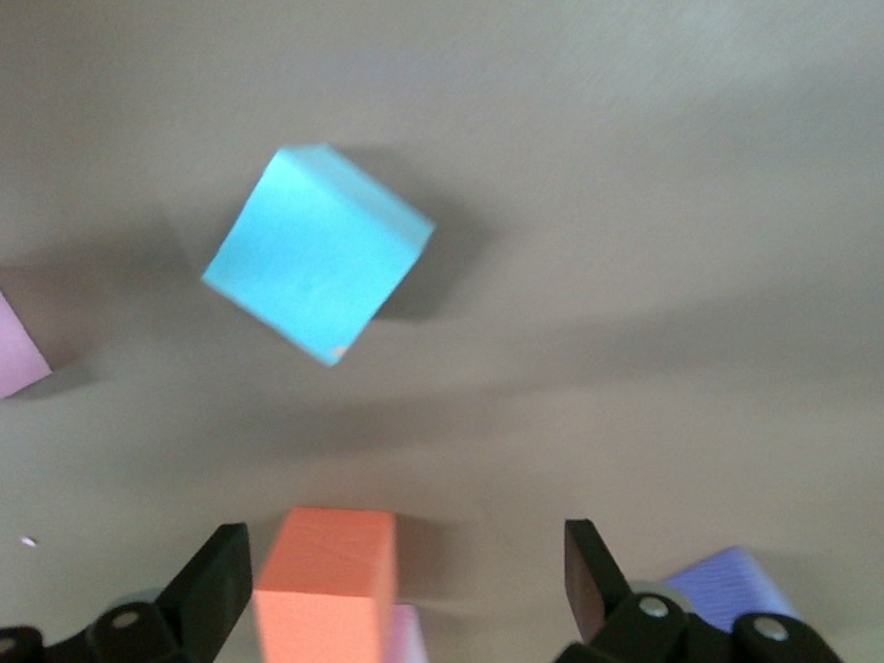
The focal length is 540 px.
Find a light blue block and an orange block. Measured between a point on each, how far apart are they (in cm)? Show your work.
Light blue block: at (321, 245), depth ≈ 19.4 cm
Orange block: at (326, 586), depth ≈ 25.7 cm
Offset in the image plane ≈ 15.5 cm
Depth offset = 25.7 − 19.4 = 6.3 cm
Straight-line distance = √(offset in the image plane² + depth offset²) = √(15.5² + 6.3²) = 16.7 cm
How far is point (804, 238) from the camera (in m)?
0.24
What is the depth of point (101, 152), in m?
0.24
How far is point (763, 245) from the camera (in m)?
0.24
